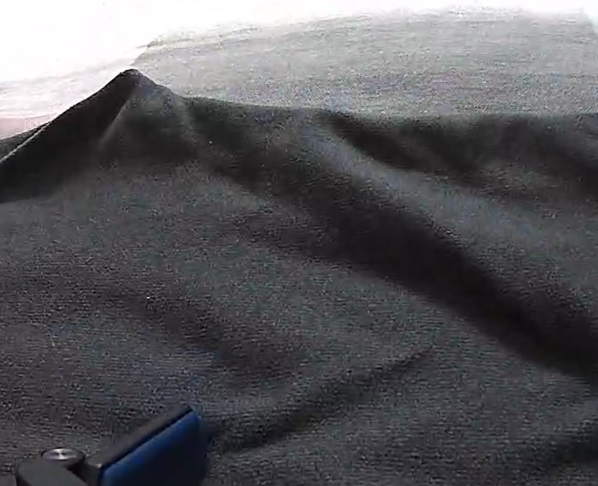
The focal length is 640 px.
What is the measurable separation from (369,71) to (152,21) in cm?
16.9

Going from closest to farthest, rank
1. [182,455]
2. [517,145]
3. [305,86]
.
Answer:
[182,455]
[517,145]
[305,86]

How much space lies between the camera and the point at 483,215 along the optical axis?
0.622ft

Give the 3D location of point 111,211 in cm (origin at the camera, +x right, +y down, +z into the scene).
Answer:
(-6.6, -1.1, 22.3)

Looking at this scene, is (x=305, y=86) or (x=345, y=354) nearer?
(x=345, y=354)

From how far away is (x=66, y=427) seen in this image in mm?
159

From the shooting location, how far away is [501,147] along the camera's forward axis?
8.20 inches

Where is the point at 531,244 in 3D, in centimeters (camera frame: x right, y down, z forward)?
(6.5, 0.0, 17.6)

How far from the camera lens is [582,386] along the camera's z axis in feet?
0.471

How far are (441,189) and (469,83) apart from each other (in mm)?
86

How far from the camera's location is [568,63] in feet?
0.892

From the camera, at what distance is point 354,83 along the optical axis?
0.278m

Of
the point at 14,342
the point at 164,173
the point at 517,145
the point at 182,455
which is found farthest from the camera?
the point at 164,173

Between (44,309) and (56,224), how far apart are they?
4.0 cm

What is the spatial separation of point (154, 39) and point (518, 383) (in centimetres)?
29.3

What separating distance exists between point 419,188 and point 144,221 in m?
0.092

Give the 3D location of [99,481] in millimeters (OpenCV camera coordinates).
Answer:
(-33, 37, 95)

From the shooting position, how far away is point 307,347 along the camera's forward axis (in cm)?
16.8

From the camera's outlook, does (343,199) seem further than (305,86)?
No

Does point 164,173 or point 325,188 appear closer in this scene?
point 325,188

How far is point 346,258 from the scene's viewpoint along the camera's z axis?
189mm

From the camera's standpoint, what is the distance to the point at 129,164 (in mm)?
240

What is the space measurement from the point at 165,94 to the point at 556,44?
183mm
